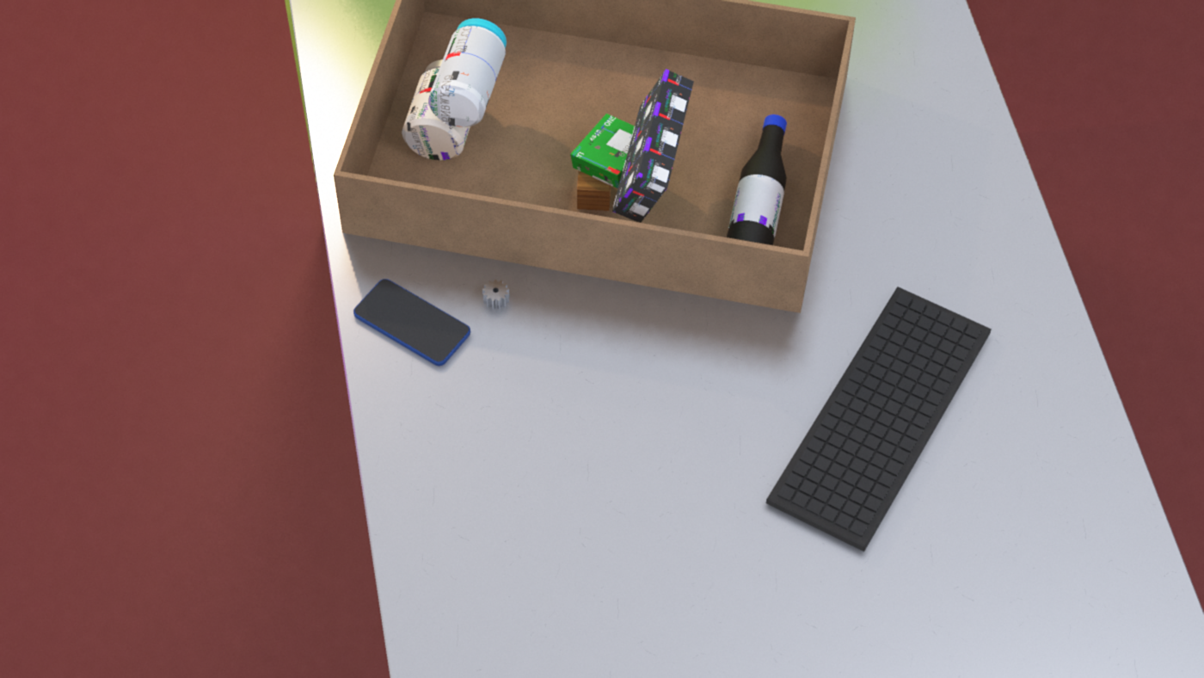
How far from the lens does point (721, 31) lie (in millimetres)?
2886

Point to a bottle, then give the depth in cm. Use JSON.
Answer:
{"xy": [761, 187], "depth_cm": 273.3}

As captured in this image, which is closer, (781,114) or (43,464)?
(781,114)

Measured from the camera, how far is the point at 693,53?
9.629ft

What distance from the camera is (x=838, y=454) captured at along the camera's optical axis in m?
2.57

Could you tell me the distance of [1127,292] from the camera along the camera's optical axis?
3.71 m

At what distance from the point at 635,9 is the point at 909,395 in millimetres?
667

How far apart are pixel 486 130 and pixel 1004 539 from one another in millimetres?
882

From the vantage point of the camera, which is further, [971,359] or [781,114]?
[781,114]

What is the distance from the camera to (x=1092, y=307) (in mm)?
3692

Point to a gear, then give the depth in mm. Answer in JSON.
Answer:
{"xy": [495, 294], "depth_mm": 2692}

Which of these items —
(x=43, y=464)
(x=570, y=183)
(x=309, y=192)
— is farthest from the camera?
(x=309, y=192)

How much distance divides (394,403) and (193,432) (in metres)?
1.02

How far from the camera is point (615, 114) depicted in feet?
9.44

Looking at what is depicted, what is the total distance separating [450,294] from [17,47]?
65.35 inches

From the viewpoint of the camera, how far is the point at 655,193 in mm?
2623

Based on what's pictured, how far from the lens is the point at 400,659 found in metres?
2.43

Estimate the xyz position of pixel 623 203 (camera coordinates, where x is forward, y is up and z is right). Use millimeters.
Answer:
(2654, 168, 27)

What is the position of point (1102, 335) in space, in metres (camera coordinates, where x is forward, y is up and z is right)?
(3.660, 0.007, 0.856)
